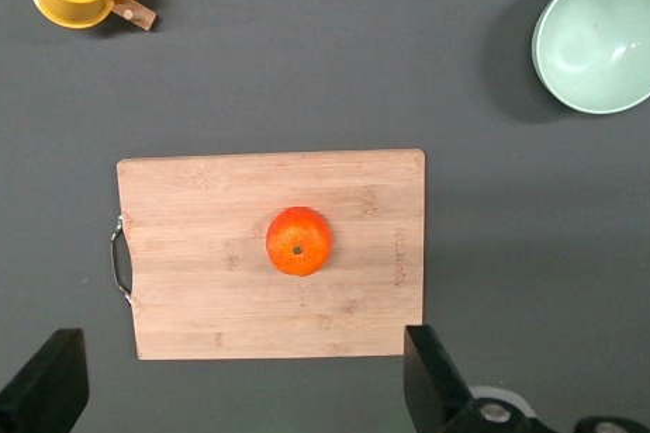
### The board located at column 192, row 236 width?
About 32.6 cm

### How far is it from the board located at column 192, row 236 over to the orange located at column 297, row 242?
About 13.4 cm

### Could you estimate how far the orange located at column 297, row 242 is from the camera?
About 53.8 cm

